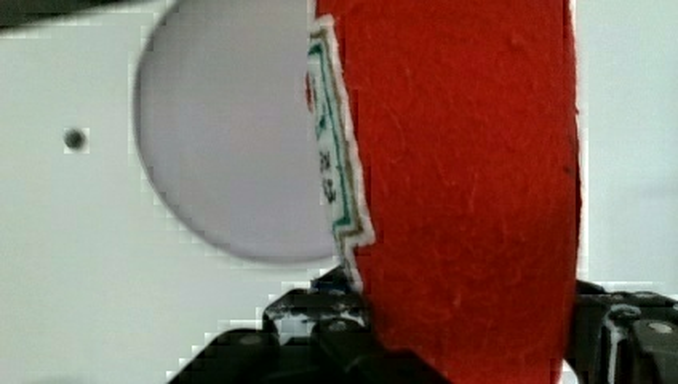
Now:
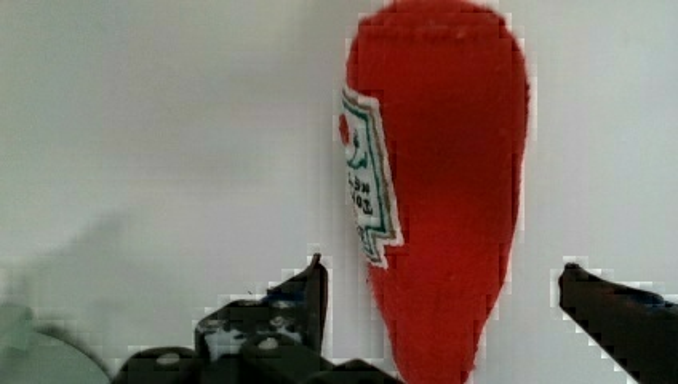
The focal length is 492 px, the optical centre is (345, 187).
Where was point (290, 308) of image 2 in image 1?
on the gripper
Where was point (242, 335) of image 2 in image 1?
on the gripper
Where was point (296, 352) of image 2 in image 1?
on the gripper
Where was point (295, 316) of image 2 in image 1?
on the gripper
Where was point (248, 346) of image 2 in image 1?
on the gripper
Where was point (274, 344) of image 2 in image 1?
on the gripper
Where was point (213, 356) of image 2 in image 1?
on the gripper
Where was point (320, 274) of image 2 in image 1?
on the gripper
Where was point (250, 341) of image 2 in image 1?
on the gripper
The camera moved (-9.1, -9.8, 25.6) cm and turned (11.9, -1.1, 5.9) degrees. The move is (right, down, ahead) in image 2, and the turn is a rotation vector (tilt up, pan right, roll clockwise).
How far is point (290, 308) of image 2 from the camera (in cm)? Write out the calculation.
Match in image 1: it moves with the camera, so can't triangulate
Depth by eye: about 12.1 cm
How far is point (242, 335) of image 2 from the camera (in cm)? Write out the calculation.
Match in image 1: it moves with the camera, so can't triangulate
Depth by eye: about 10.7 cm
